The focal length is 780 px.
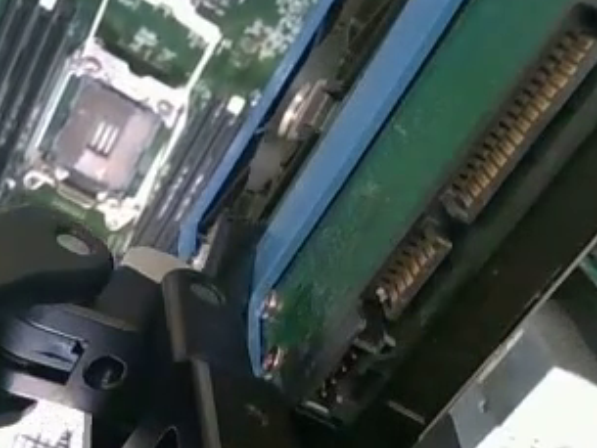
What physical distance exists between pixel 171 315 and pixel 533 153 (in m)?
0.052

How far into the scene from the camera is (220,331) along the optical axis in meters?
0.111

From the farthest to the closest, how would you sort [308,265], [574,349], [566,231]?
[574,349] > [308,265] > [566,231]

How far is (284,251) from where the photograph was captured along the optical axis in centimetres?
12.8

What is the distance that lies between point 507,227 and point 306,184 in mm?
47

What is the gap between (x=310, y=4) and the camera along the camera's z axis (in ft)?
1.518

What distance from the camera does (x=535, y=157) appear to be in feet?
0.314

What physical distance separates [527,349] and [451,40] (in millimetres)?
325

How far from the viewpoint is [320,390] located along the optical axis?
0.358ft

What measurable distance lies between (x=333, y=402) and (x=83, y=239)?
43 millimetres

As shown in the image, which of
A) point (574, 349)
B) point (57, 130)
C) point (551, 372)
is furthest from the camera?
point (57, 130)

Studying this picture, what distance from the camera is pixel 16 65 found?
463mm

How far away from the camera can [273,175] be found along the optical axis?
155mm

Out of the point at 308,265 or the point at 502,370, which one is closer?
the point at 308,265

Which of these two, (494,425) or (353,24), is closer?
(353,24)

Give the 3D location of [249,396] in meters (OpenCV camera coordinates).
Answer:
(-0.006, 0.022, 0.096)

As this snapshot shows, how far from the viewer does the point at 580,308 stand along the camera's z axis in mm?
472

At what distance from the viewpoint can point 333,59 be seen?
6.13 inches

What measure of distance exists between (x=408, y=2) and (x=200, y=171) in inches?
14.49

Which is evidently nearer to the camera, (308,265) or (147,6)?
(308,265)

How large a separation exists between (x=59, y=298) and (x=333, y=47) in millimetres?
81

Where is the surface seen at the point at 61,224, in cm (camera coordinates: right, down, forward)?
(-3.5, 0.0, 11.4)

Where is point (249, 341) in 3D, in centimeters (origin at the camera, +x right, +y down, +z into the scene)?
(-0.8, 1.9, 12.2)
